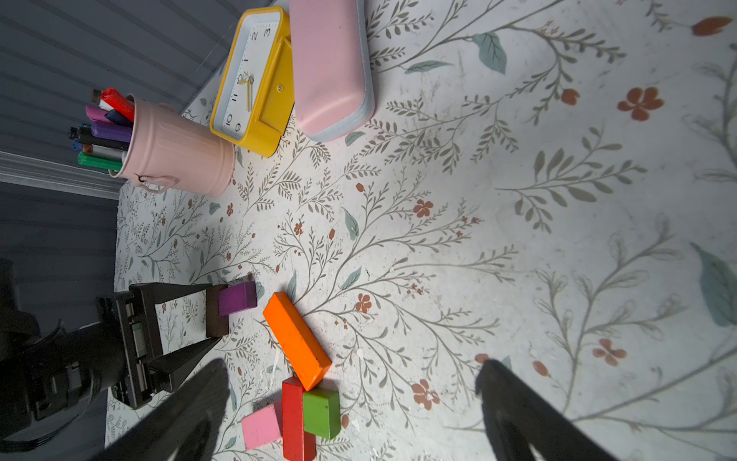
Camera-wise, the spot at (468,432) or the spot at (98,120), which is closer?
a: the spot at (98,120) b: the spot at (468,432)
b
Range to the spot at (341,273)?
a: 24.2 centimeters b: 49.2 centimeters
a
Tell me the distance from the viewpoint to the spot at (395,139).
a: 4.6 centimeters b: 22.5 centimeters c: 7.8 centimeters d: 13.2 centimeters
b
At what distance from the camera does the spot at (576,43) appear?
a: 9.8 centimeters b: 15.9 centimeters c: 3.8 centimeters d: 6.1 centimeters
b
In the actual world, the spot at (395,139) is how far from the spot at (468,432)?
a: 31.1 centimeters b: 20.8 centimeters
b
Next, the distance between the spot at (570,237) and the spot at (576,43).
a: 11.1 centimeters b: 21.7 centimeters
a
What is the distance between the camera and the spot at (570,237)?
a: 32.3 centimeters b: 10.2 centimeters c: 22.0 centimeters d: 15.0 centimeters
d
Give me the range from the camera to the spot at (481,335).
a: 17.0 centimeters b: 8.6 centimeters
a
